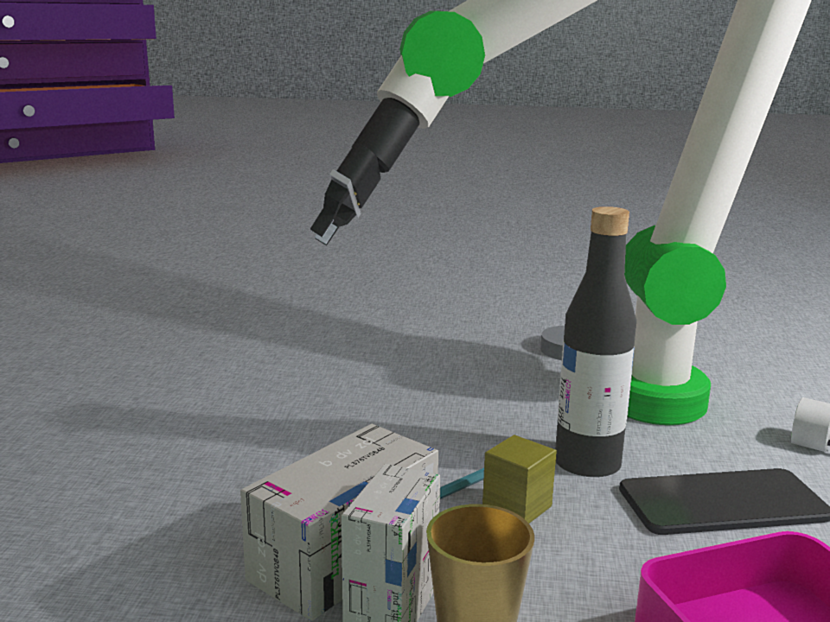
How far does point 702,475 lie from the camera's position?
2.482 ft

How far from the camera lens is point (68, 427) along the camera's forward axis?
2.760 ft

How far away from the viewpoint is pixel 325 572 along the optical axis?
581 millimetres

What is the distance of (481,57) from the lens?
826mm

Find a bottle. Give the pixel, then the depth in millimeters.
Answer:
(597, 355), 730 millimeters

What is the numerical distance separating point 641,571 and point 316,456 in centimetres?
23.9

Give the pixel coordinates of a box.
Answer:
(311, 513)

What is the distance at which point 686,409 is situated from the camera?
85.8 centimetres

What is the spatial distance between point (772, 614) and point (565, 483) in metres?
0.207

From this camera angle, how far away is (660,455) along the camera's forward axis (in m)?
0.806

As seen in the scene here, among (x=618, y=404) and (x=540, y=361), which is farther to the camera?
(x=540, y=361)

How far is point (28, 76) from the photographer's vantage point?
2.154 meters

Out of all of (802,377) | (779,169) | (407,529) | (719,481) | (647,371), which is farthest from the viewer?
(779,169)

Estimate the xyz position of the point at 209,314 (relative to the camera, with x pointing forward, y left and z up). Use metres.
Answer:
(1.149, 0.269, -0.005)

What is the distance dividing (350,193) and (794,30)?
0.418 metres

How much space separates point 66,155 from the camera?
226.9 cm

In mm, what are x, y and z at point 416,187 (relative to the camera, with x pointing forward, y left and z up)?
(1977, -3, 280)

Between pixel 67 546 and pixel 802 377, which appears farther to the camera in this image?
pixel 802 377

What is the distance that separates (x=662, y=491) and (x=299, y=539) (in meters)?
0.325
